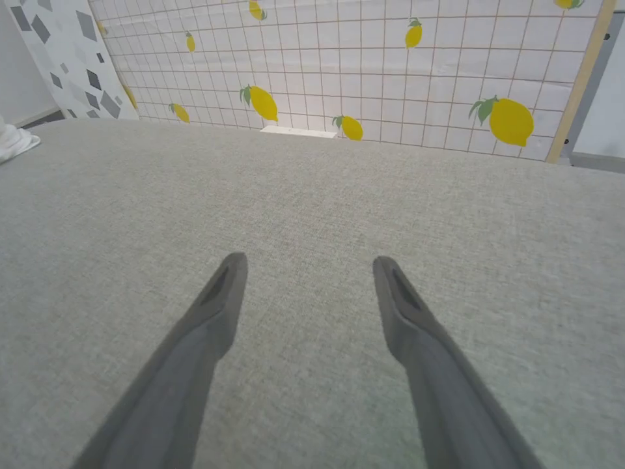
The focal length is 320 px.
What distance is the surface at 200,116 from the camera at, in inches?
The surface at 200,116 sits about 39.7 inches away.

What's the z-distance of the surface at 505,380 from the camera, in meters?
About 0.109 meters from the camera.

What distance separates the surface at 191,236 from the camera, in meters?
About 0.184 meters from the camera.

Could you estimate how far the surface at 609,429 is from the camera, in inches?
Looks like 3.8 inches.

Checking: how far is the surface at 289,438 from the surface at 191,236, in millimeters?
Estimated: 122 millimeters.

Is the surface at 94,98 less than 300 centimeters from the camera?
yes

